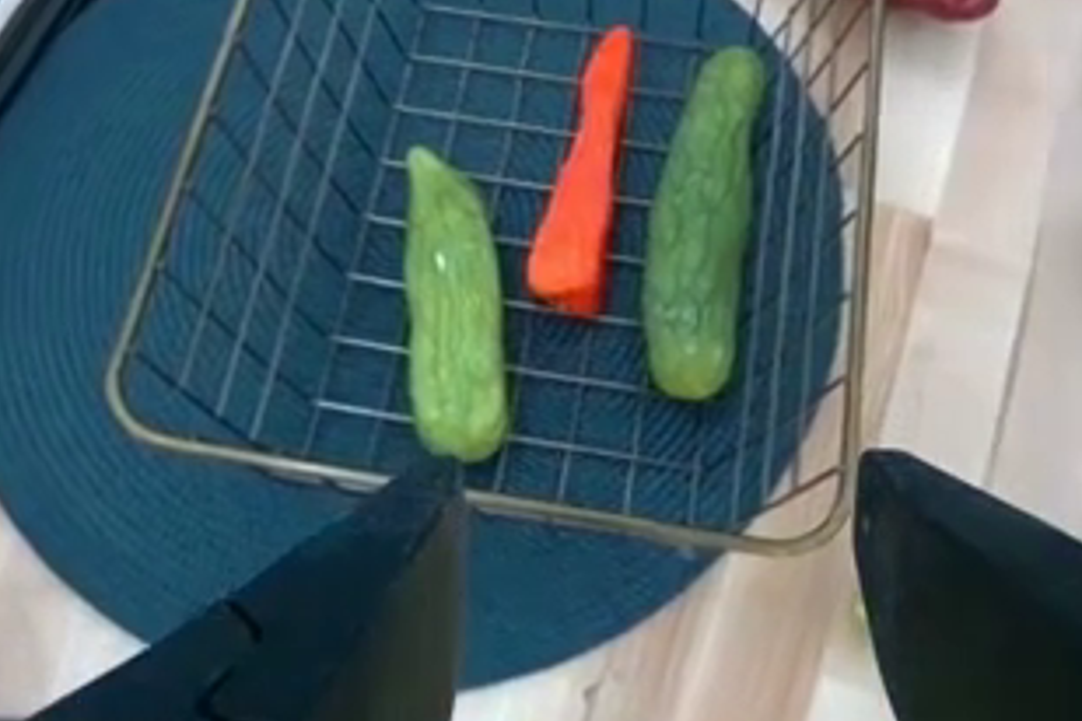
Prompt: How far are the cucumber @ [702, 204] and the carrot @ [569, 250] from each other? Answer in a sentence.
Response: I get 5.6 centimetres.

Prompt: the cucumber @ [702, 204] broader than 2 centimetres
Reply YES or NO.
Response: YES

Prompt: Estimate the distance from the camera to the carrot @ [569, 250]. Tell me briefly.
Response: Roughly 45.8 centimetres.

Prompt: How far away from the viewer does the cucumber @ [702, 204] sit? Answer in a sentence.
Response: The camera is 45.5 centimetres from the cucumber @ [702, 204].

